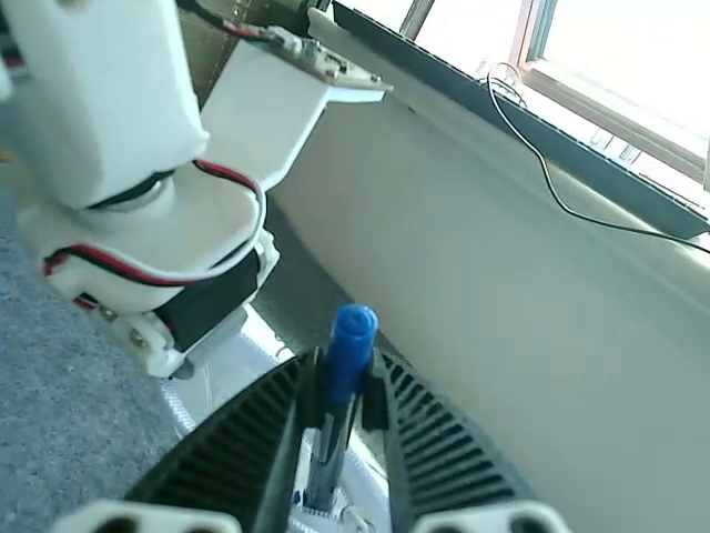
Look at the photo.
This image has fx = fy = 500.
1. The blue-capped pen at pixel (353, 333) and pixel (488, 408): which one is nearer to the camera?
The blue-capped pen at pixel (353, 333).
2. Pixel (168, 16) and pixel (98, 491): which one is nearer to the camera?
Pixel (168, 16).
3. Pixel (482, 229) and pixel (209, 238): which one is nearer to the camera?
Pixel (209, 238).
